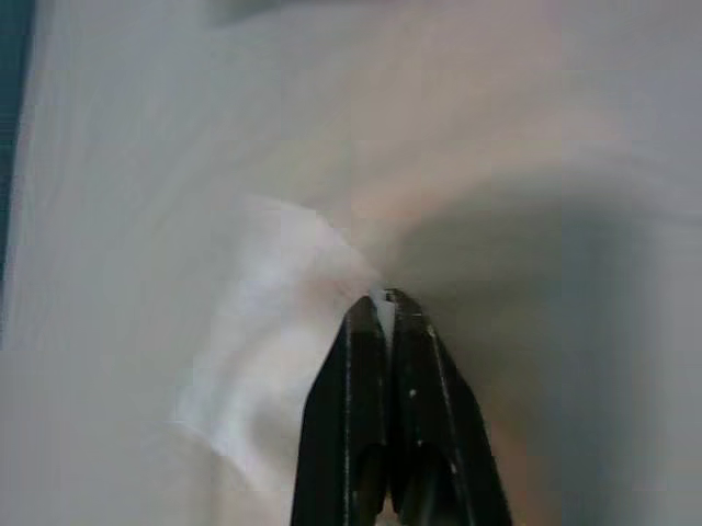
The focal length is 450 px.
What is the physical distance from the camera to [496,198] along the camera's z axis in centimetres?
10.2

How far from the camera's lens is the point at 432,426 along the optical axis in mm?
66

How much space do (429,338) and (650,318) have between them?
42mm

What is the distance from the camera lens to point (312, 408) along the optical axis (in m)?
0.072

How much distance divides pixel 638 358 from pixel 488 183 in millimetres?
47

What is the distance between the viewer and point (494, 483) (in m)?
0.060

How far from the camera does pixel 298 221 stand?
131 millimetres

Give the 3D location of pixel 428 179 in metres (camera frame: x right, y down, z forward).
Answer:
(0.019, -0.021, 0.114)

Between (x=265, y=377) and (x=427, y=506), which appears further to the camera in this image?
(x=265, y=377)

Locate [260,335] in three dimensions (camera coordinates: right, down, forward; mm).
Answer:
(-27, 21, 126)

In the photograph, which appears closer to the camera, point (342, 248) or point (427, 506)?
point (427, 506)

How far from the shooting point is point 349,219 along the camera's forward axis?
124 millimetres

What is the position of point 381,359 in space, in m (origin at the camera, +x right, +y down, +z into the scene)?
(0.005, 0.017, 0.077)

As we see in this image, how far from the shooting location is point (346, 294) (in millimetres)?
111

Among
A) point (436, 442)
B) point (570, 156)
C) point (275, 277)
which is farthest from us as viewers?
point (275, 277)

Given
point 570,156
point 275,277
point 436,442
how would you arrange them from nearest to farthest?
point 436,442 < point 570,156 < point 275,277

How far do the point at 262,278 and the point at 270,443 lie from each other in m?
0.045

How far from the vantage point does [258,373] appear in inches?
4.91

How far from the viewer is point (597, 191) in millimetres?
90

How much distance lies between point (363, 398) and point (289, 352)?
0.051 meters

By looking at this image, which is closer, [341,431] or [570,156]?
[341,431]

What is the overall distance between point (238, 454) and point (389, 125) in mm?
105
